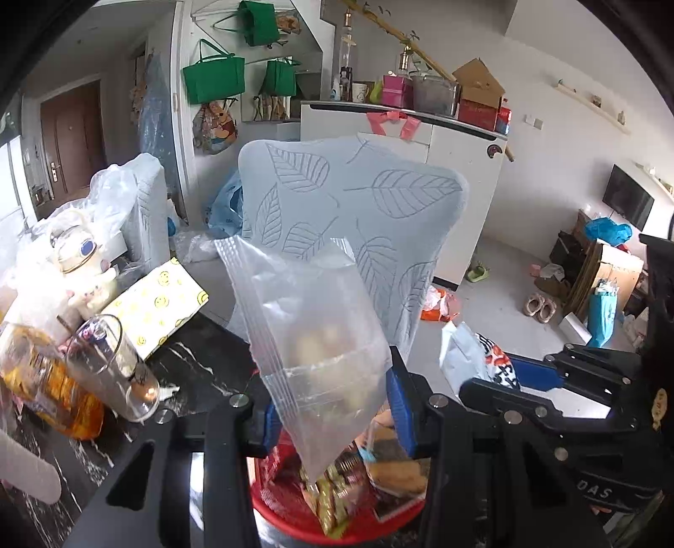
### Is the point at x=519, y=160 farther from the camera than the point at x=386, y=496, or is it the other way around?
The point at x=519, y=160.

### What's the distance to the point at x=281, y=203 from the camera position?
48 cm.

### Give the depth of the point at x=545, y=381 relative to the camera.
11 cm.

